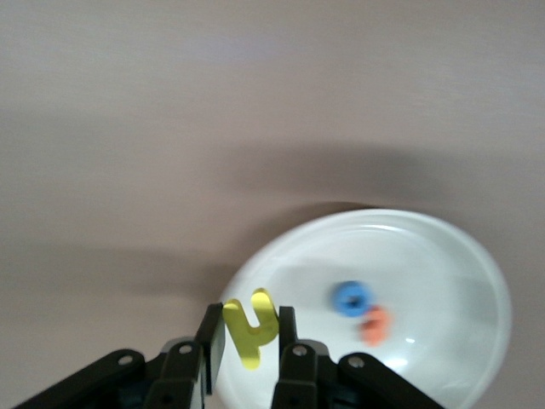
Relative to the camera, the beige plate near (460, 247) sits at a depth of 8.6 inches.
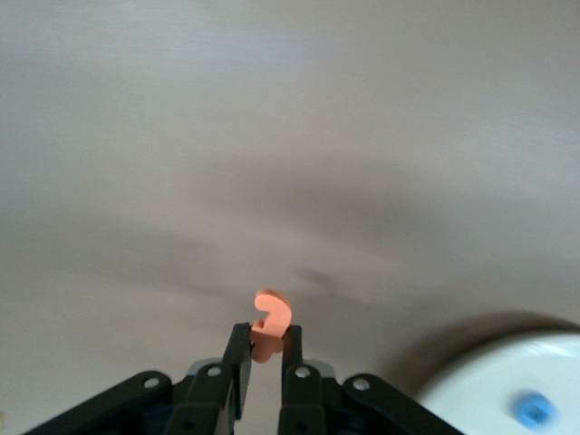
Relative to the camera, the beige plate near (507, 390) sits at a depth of 9.3 inches.
